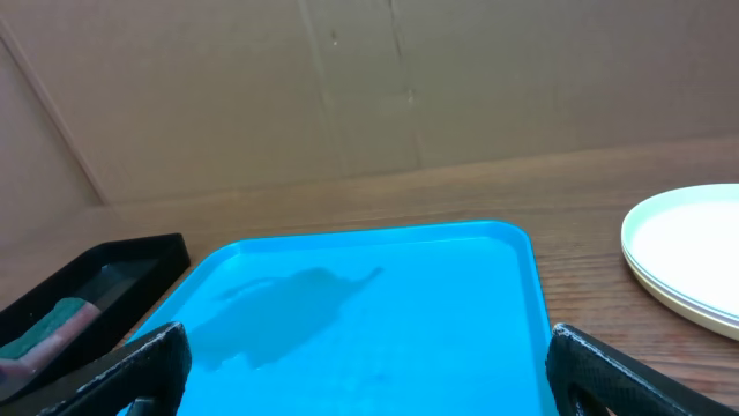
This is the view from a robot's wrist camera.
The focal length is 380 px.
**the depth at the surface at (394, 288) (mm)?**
approximately 385 millimetres

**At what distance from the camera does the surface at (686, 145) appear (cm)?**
approximately 49.5 centimetres

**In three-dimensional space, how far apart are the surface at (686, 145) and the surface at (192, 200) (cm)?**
approximately 86.1 centimetres

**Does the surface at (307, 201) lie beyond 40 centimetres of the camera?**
yes

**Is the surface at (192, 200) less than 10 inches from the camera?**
no

